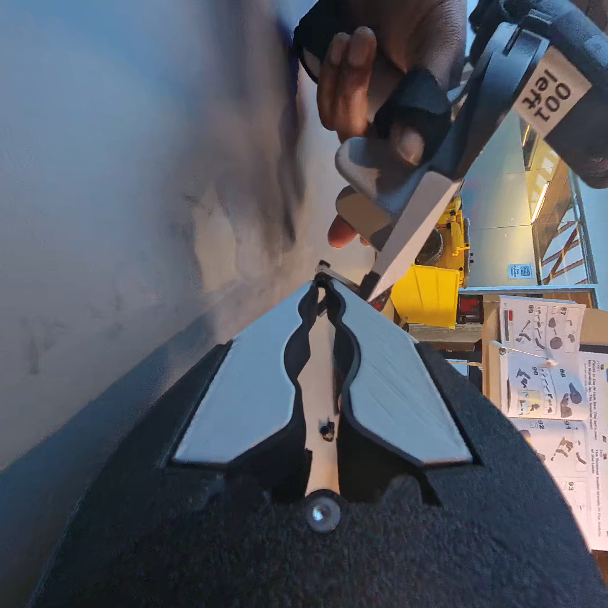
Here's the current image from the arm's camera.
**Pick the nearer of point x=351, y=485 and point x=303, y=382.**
Point x=303, y=382

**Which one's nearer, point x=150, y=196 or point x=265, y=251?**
Point x=150, y=196

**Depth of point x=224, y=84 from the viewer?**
139 mm

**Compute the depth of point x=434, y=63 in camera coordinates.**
146 mm

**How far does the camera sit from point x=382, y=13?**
161 mm

